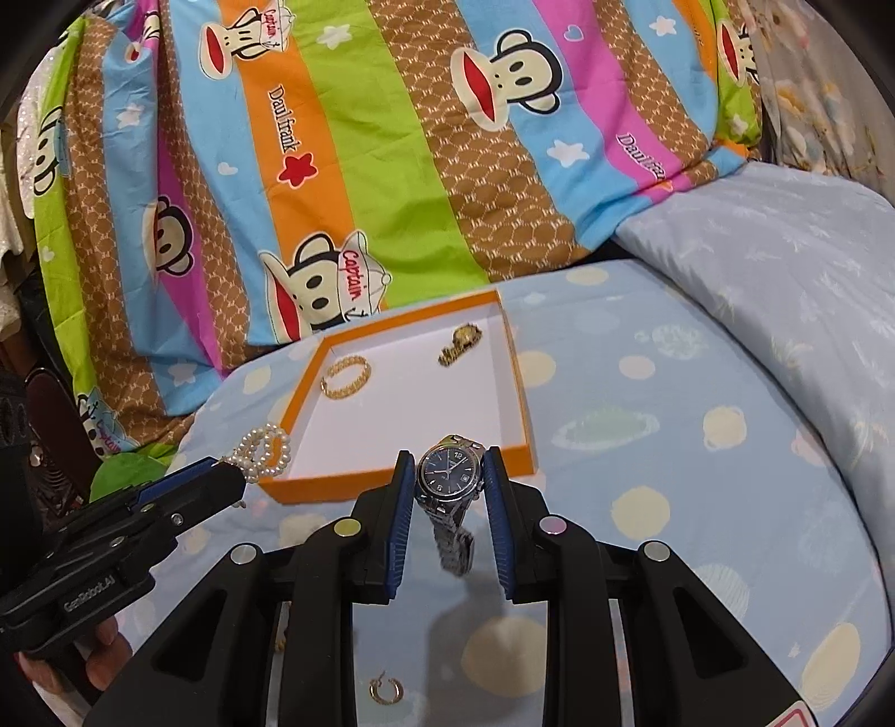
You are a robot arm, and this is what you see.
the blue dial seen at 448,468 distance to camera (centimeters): 12.0
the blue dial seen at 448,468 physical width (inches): 0.7
